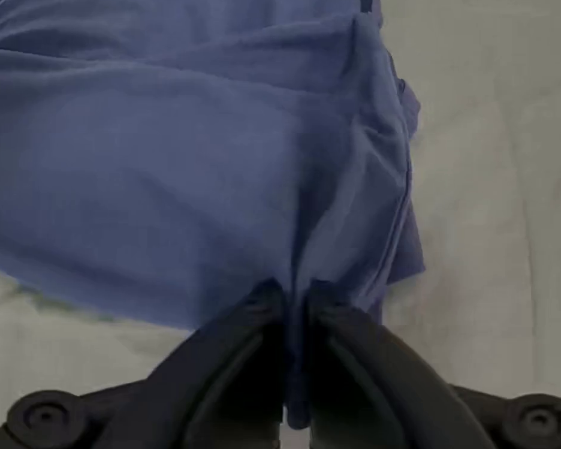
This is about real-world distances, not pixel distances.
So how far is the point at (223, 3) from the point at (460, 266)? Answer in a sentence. It's about 225 millimetres.
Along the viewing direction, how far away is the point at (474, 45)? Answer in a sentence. The depth is 202 millimetres.
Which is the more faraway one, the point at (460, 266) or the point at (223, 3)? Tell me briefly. Looks like the point at (223, 3).
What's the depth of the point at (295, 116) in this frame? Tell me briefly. Looks like 166 millimetres.
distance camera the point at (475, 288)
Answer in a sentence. I'd say 152 millimetres.
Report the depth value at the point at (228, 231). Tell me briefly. 152 millimetres from the camera.
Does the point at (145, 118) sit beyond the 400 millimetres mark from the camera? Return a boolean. false
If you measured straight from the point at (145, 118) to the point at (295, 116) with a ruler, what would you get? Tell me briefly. Roughly 82 millimetres in a straight line.
